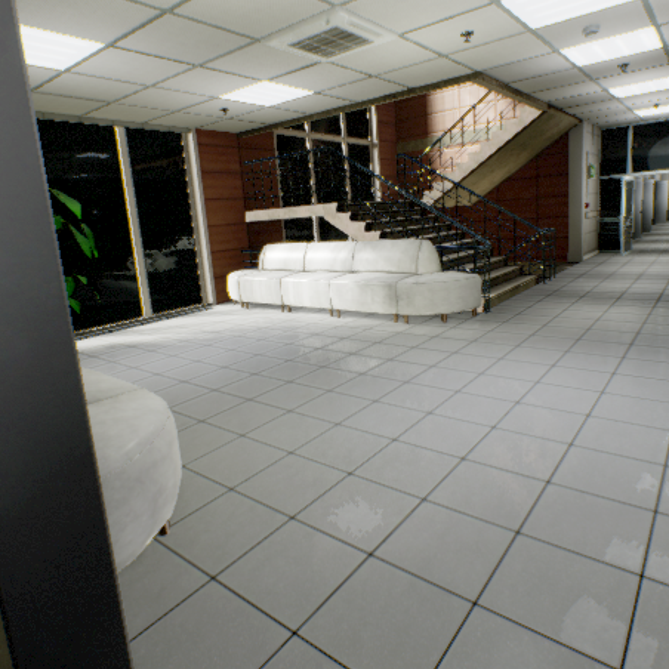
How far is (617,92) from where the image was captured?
7.87m

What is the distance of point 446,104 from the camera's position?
40.5 ft

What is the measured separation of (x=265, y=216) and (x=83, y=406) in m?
8.25

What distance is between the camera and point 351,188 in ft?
40.8

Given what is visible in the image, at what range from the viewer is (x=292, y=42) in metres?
4.43

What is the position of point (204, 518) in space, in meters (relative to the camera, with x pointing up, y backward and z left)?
(-0.97, -2.62, 0.69)

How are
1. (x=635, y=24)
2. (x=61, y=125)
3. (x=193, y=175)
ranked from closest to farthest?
(x=635, y=24) → (x=61, y=125) → (x=193, y=175)

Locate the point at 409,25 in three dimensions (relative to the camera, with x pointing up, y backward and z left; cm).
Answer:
(300, -436, -73)

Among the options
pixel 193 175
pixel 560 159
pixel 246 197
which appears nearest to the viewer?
pixel 193 175

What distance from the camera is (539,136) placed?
32.6ft

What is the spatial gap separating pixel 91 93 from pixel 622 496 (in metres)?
6.93

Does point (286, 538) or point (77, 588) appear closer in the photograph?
point (77, 588)

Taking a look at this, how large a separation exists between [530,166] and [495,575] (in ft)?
37.8

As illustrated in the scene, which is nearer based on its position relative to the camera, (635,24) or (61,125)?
(635,24)

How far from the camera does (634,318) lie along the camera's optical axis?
5.85 metres

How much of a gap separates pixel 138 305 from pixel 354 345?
4.51m

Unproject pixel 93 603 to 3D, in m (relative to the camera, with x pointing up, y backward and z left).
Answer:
(-0.82, -1.54, 0.74)

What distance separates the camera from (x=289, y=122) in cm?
830

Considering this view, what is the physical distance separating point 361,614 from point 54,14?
4.69 metres

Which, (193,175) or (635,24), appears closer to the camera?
(635,24)

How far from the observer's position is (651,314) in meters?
5.99

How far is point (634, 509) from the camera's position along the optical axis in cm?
239

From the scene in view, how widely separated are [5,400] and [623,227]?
1323 cm
